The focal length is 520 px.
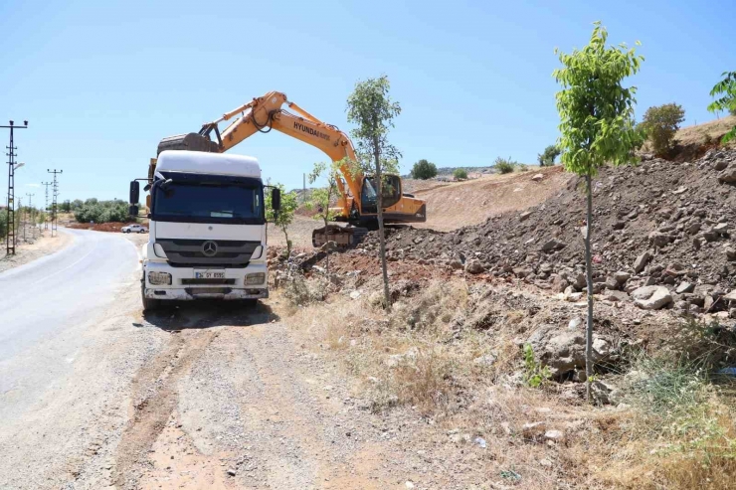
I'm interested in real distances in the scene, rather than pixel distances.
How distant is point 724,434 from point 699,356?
62.0 inches

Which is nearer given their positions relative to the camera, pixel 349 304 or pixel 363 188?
pixel 349 304

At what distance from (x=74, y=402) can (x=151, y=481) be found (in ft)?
7.50

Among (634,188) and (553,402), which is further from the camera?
(634,188)

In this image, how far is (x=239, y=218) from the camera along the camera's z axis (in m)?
10.6

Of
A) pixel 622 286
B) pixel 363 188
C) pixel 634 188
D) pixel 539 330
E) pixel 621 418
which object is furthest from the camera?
pixel 363 188

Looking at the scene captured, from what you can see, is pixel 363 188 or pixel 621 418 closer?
pixel 621 418

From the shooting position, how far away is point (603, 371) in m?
5.79

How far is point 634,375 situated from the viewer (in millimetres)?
5164

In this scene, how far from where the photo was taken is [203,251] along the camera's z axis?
33.8 ft

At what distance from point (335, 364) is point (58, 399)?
3426mm

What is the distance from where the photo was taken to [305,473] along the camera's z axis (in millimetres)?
4328

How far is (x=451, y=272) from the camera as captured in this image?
11.8 meters

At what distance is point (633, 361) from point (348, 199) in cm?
1525

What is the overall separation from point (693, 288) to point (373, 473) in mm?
5546

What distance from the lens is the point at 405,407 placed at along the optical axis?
574 centimetres

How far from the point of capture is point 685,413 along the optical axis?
4305 mm

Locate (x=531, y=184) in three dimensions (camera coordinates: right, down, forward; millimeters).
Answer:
(10951, -4061, 34844)

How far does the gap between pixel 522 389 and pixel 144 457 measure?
376 centimetres

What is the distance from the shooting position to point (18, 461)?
4.31m

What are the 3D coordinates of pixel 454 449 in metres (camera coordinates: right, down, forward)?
(0.78, 1.85, 4.70)

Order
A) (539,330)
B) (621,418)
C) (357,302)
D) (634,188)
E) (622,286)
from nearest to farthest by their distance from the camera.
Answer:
(621,418) → (539,330) → (622,286) → (357,302) → (634,188)

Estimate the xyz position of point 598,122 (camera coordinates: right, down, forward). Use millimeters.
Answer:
(2108, -1120, 4766)
